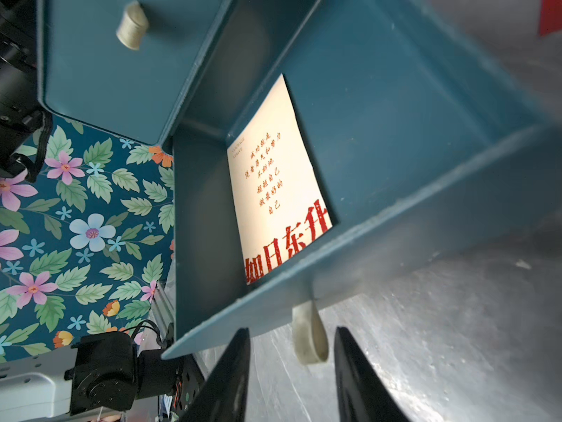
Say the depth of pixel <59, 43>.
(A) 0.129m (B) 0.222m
(A)
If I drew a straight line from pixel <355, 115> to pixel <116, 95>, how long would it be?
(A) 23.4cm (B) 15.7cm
(B)
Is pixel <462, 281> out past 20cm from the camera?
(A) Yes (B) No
(B)
